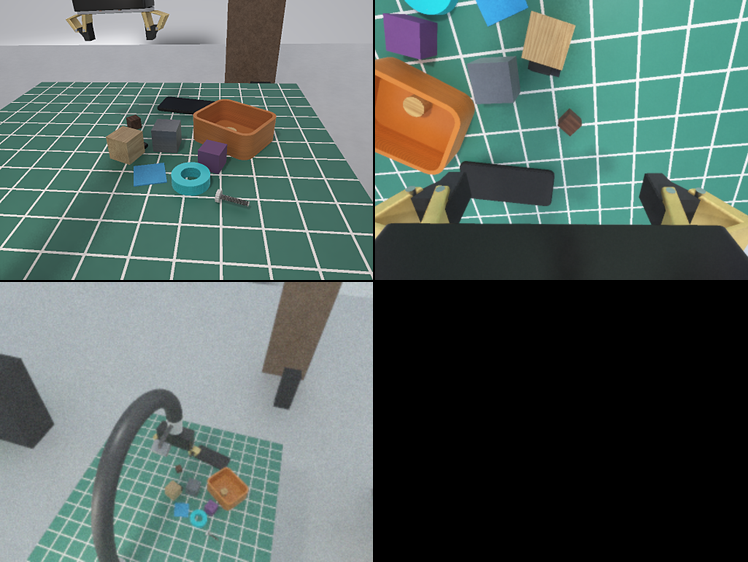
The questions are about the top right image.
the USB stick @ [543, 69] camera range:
11.2 inches
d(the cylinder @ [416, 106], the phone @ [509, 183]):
6.9 inches
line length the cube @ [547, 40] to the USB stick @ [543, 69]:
2.1 inches
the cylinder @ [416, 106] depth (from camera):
11.5 inches
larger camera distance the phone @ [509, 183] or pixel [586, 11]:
the phone @ [509, 183]
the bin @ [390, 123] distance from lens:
13.0 inches
